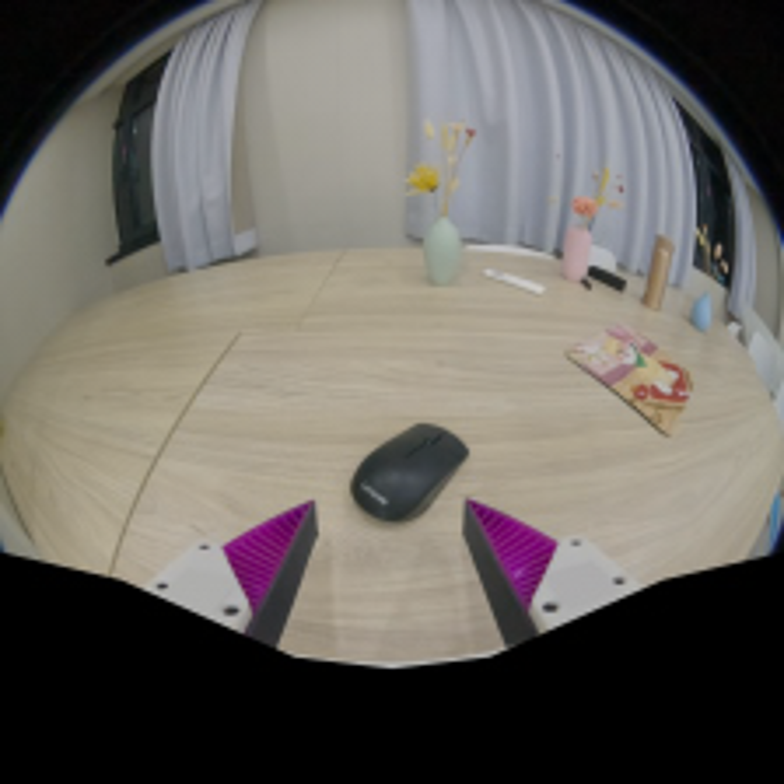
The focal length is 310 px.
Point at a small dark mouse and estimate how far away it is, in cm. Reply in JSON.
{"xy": [397, 484], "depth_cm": 21.4}
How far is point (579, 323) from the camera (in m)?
0.470
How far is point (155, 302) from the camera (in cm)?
64.4
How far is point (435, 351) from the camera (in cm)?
39.7
